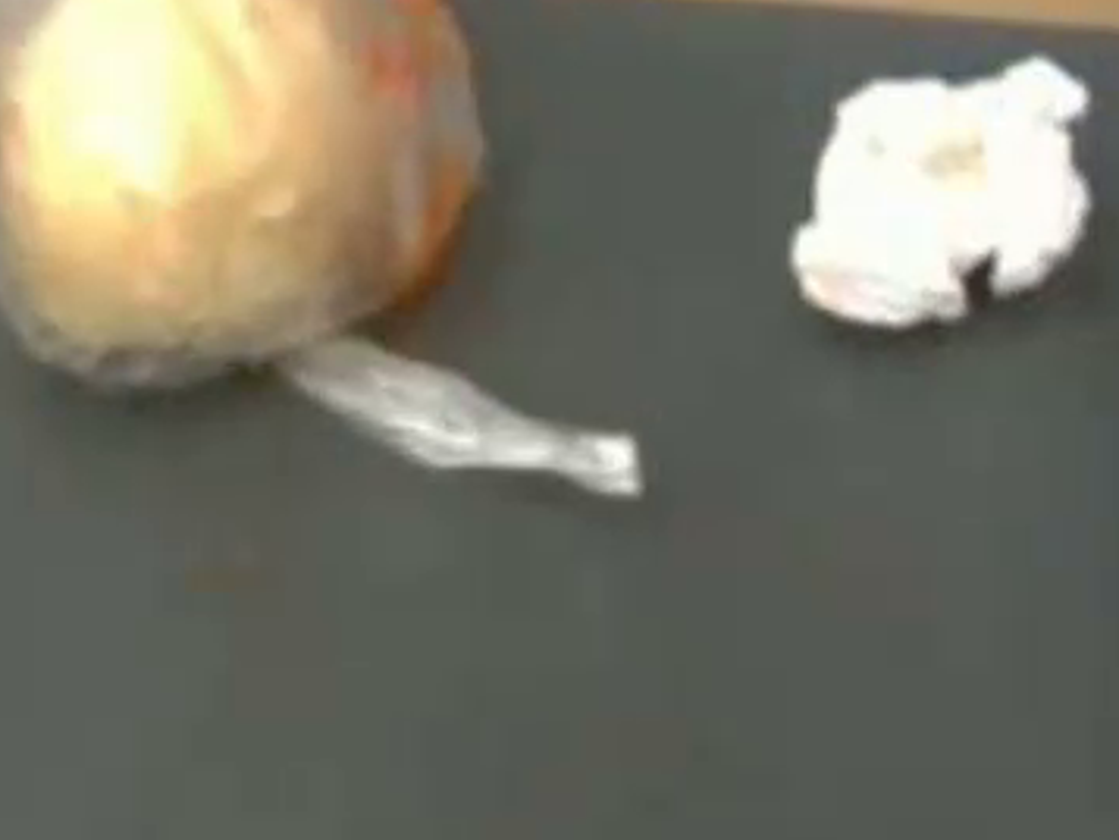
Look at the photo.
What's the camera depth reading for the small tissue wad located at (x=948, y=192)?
11.3 inches

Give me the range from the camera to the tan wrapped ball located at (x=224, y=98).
10.8 inches

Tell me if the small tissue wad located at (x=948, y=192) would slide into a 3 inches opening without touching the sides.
yep

